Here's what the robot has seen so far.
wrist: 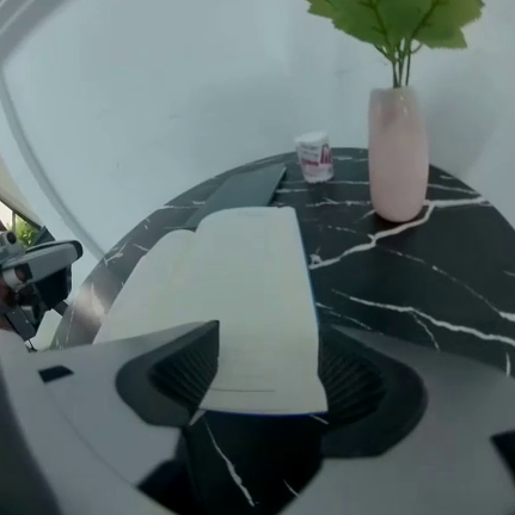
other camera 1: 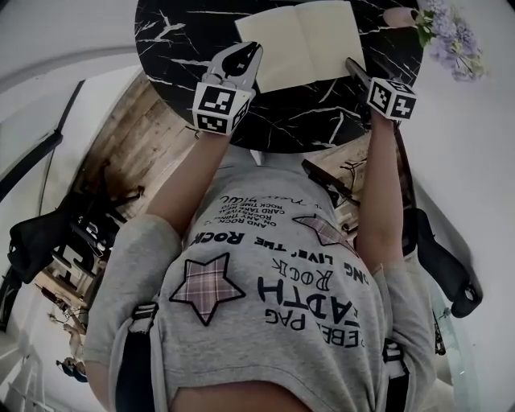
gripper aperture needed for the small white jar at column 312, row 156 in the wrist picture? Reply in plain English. Around 4.9 centimeters across.
